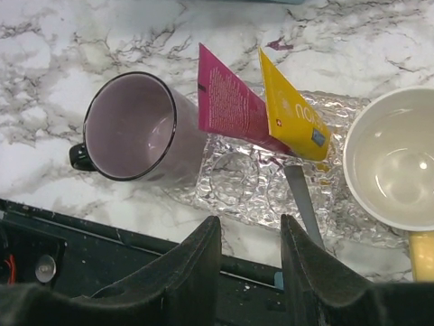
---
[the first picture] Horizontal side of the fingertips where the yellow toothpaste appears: right
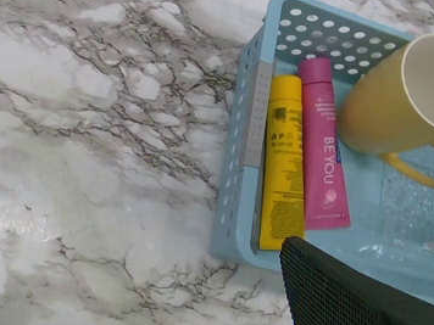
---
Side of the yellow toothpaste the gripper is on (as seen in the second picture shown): left
